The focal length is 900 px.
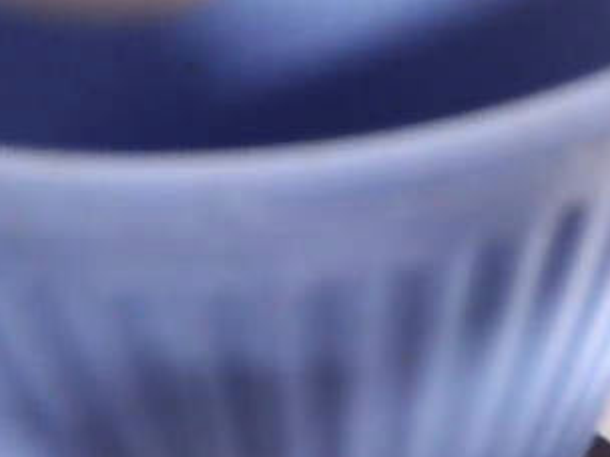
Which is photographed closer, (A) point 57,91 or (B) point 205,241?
(B) point 205,241

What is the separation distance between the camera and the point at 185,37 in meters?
0.118

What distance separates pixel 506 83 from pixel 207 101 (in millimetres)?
40

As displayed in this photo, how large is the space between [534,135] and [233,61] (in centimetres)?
7.4

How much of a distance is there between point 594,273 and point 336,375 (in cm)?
1.9

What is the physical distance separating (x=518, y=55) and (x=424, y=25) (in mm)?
13

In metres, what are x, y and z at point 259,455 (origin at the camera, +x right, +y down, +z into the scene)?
(-0.003, 0.016, 0.062)

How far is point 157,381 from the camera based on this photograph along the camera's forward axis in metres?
0.056

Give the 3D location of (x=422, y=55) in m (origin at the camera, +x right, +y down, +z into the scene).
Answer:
(0.015, -0.022, 0.115)

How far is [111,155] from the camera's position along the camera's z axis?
0.399 feet

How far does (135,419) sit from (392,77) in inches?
2.77

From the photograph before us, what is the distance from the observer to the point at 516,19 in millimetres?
105

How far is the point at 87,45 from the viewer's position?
0.113m

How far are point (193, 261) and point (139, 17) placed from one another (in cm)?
7.3

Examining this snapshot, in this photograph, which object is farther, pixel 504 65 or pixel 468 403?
pixel 504 65

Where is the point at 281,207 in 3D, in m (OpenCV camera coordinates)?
(-0.001, -0.001, 0.048)

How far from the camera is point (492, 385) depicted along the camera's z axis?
2.51 inches

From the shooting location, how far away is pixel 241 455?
0.062 meters

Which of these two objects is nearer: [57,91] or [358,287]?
[358,287]

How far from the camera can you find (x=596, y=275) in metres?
0.061

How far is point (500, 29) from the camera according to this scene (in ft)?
0.351
